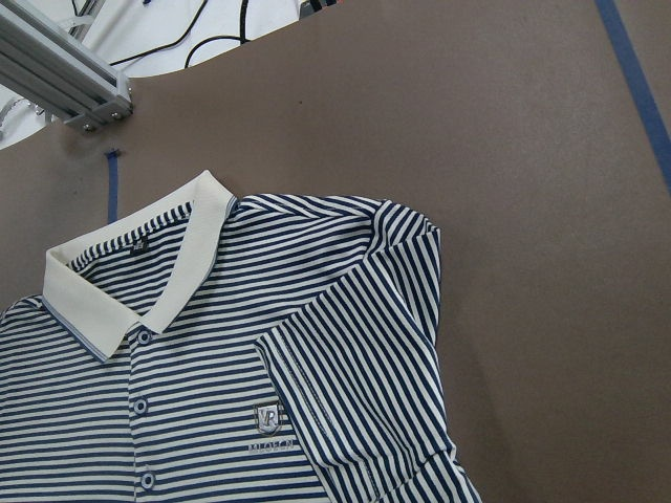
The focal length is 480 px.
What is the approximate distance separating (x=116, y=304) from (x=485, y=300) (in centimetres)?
27.7

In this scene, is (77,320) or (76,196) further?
(76,196)

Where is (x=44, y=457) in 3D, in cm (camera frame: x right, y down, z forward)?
(-22.6, 16.0, 37.3)

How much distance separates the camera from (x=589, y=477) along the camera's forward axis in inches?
9.68

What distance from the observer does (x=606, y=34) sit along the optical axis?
0.30 metres

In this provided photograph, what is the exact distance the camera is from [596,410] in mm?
253

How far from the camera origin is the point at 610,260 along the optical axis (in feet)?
0.88

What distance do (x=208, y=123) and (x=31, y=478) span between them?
1.024ft

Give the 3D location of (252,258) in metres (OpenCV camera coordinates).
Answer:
(-0.062, 0.006, 0.353)

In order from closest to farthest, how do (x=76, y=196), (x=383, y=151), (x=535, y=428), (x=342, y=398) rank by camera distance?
(x=535, y=428)
(x=342, y=398)
(x=383, y=151)
(x=76, y=196)

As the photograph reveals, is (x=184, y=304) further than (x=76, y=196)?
No

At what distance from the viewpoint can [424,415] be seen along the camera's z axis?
265mm

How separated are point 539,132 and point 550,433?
17.8 cm

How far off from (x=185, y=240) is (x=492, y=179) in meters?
0.23

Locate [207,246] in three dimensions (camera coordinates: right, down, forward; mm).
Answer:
(-96, -2, 360)

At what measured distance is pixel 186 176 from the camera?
1.320ft

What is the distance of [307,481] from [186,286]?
6.27 inches

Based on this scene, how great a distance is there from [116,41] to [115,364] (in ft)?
1.57

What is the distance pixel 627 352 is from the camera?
25.4cm

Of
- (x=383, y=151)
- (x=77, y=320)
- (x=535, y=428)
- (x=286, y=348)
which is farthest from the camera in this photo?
(x=77, y=320)

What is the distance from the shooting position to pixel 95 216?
428 mm

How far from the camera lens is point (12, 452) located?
387mm
